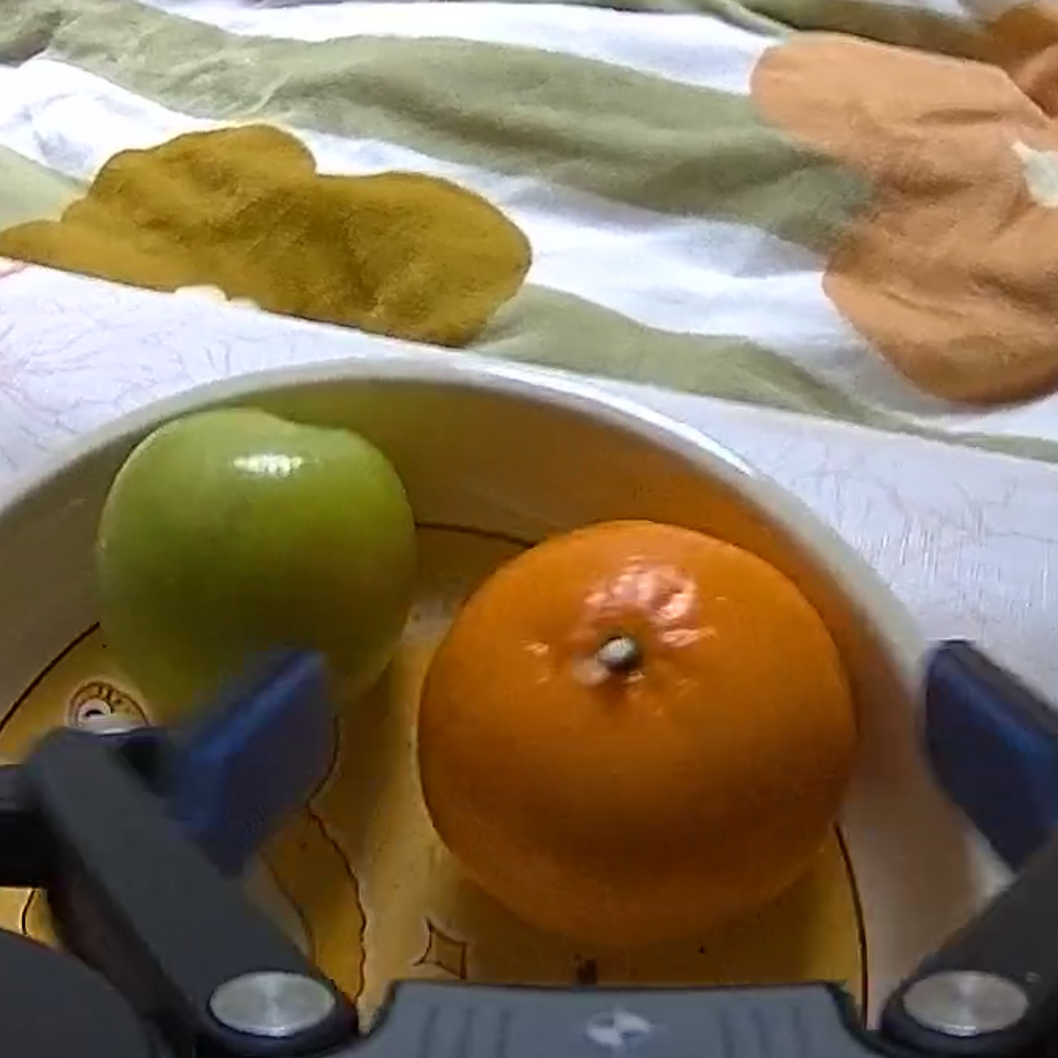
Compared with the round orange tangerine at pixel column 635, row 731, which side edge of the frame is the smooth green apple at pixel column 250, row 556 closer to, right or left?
Left.
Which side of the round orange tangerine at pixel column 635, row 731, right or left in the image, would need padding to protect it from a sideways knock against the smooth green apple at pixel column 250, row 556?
Left.
